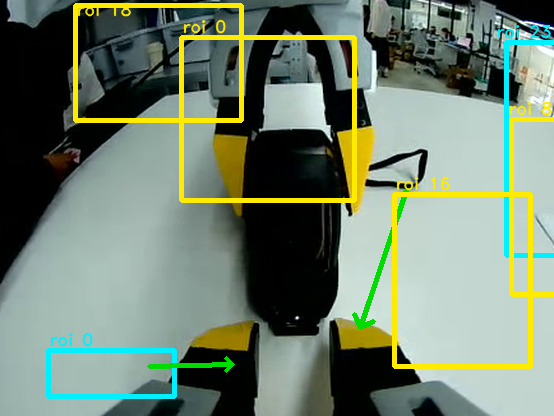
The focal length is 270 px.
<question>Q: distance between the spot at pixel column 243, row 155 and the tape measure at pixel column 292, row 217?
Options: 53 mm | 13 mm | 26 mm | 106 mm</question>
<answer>53 mm</answer>
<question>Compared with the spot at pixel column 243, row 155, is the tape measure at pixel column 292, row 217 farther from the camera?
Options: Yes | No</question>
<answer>No</answer>
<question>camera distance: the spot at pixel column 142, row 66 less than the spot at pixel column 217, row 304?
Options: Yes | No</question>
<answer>No</answer>
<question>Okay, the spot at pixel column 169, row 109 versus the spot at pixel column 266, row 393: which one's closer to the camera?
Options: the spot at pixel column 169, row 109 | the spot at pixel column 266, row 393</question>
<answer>the spot at pixel column 266, row 393</answer>
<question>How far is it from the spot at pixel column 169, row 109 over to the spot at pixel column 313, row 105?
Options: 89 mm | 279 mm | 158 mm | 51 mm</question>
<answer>279 mm</answer>
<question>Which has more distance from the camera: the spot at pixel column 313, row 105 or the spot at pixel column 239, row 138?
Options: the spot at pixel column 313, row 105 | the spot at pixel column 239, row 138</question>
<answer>the spot at pixel column 313, row 105</answer>
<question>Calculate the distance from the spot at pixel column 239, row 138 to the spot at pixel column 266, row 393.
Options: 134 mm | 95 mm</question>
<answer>134 mm</answer>
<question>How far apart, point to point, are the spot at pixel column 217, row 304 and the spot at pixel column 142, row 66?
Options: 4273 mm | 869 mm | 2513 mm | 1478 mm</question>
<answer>1478 mm</answer>
